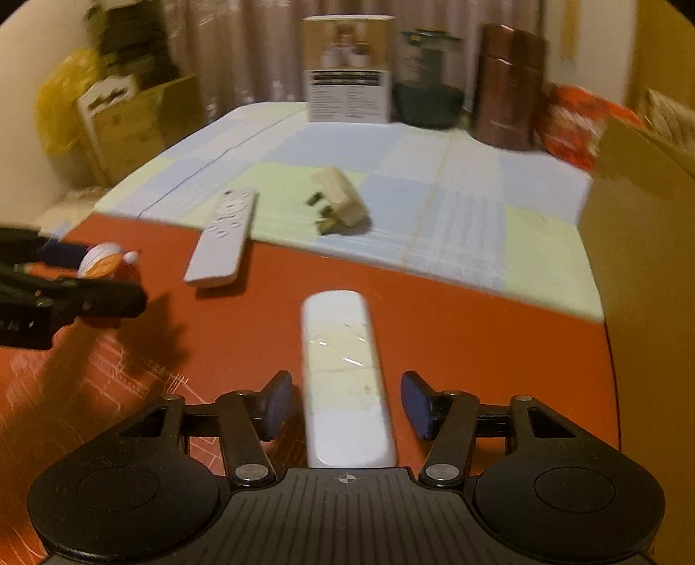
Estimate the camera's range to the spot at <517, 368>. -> Approximately 17.2 centimeters
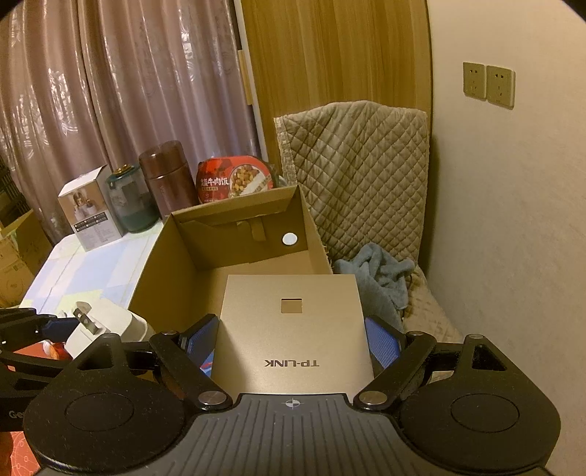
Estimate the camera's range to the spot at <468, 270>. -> Approximately 69.1 centimeters
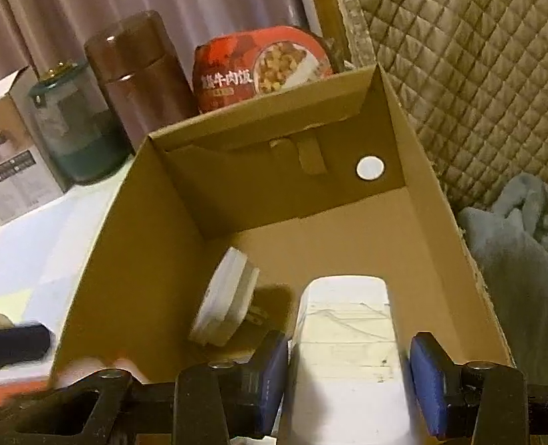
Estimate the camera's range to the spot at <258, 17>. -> Approximately 148.4 centimeters
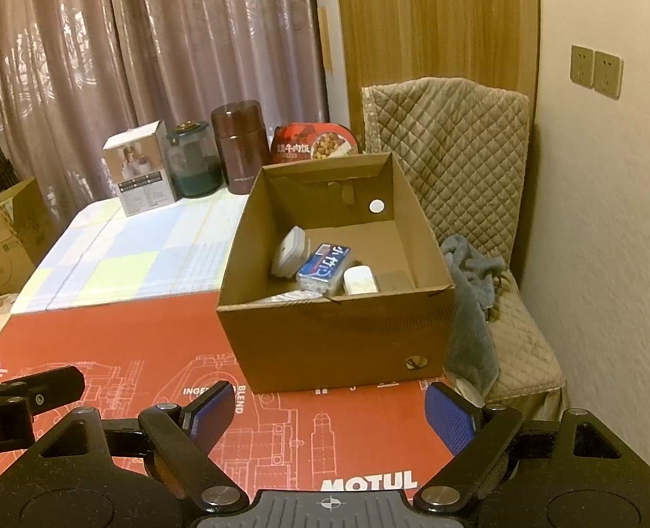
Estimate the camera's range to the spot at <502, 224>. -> Approximately 92.0 centimeters
